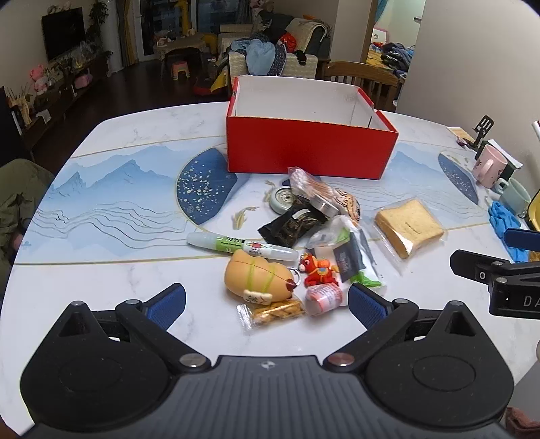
camera depth of the orange toy ... 25.4 cm.
viewer distance to the snack packet @ (273, 312) ... 25.9 cm.
range to the black packet @ (292, 228) ... 31.9 cm.
depth at the red figure keychain ... 29.6 cm.
length estimate for the orange toy ... 7.5 cm.
width across the orange toy ... 4.8 cm.
depth to the wrapped bread slice ... 34.2 cm.
